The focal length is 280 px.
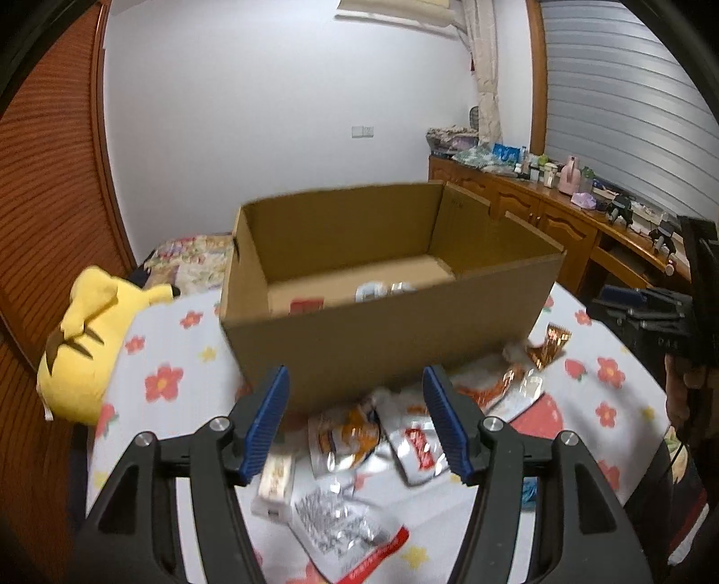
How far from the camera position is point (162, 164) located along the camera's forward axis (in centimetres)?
143.2

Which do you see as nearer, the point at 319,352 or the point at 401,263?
the point at 319,352

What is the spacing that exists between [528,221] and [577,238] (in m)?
0.34

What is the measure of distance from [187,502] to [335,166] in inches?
83.08

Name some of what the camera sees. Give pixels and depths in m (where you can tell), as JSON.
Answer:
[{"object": "orange-and-silver packet", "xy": [346, 438], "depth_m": 0.195}, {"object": "white bar", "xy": [276, 483], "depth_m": 0.162}, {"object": "open cardboard box", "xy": [391, 324], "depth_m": 0.180}, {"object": "yellow plush toy", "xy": [85, 346]}]

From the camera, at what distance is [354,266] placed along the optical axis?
42.0cm

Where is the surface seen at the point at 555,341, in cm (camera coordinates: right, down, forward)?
(23.0, 5.1, 26.0)

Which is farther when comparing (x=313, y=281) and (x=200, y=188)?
(x=200, y=188)

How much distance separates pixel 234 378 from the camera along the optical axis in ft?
0.83

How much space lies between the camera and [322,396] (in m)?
0.21

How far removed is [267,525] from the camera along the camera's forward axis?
0.468 feet

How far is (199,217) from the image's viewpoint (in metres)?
1.77

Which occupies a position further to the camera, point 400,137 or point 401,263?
point 400,137

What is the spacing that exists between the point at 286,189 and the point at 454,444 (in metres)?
2.09

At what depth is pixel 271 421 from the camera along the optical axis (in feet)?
0.28

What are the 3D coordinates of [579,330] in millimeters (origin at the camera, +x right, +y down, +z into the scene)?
(311, 45, 295)

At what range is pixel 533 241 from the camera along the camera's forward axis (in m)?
0.26

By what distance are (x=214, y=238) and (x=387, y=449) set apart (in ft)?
4.25
